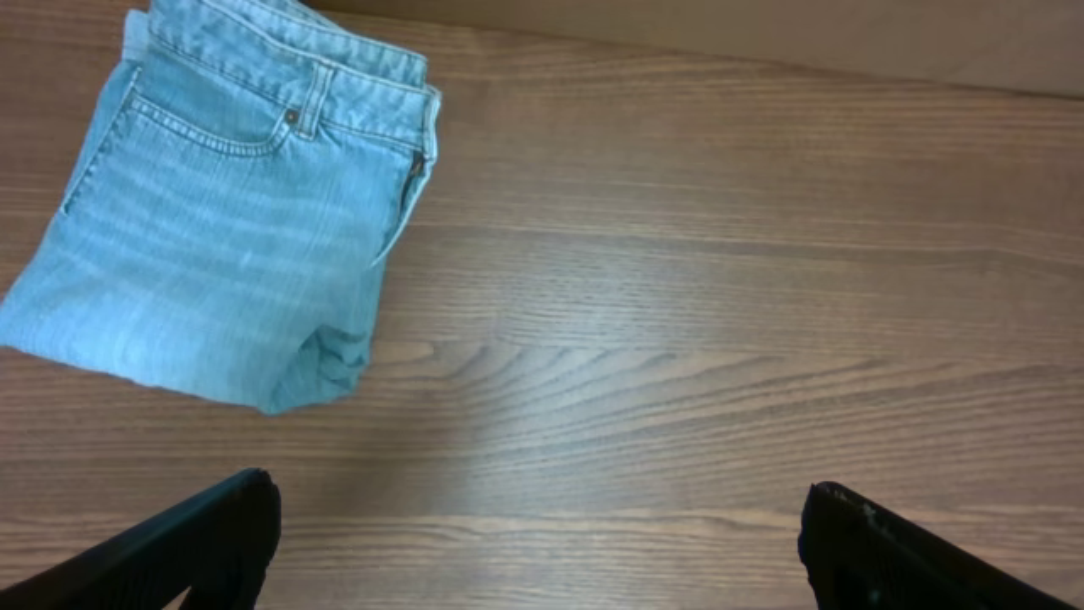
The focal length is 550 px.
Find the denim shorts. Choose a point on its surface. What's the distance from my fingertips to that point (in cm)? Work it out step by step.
Where the fingertips would meet: pixel (538, 501), depth ~ 9.5 cm
Denim shorts: pixel (197, 287), depth ~ 34.0 cm
Ahead = object depth - fingertip depth = 34.0 - 9.5 = 24.5 cm
Right of the fingertips ~ -21.5 cm
Down from the fingertips ~ -4.6 cm
Distance = sqrt(ahead**2 + right**2 + down**2) = sqrt(24.5**2 + (-21.5)**2 + (-4.6)**2) = 32.9 cm
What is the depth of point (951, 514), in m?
0.454
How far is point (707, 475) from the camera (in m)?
0.426
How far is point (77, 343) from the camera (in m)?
0.321
